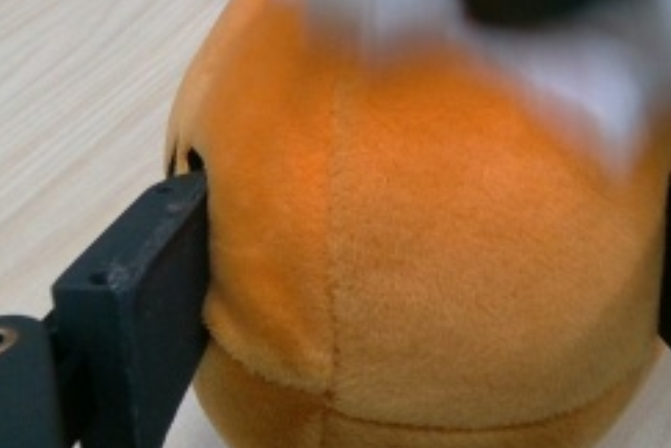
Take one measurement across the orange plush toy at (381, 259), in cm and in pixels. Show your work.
Actual size ≈ 6.9 cm
Endpoints: (212, 203), (655, 349)
Apparent size = √((655 - 212)² + (349 - 203)²) = 466 px
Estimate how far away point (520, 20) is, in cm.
6.8
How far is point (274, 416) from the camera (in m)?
0.080
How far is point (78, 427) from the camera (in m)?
0.065
